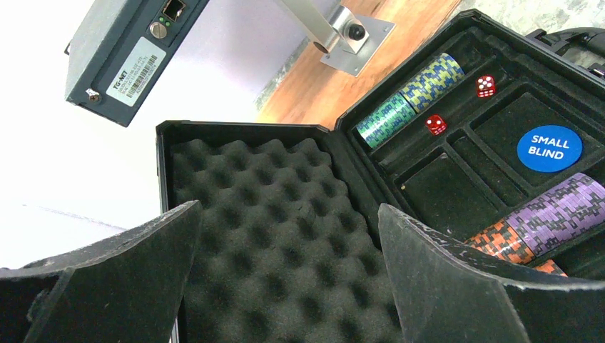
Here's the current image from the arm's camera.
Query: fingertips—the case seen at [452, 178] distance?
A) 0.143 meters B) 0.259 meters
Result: B)
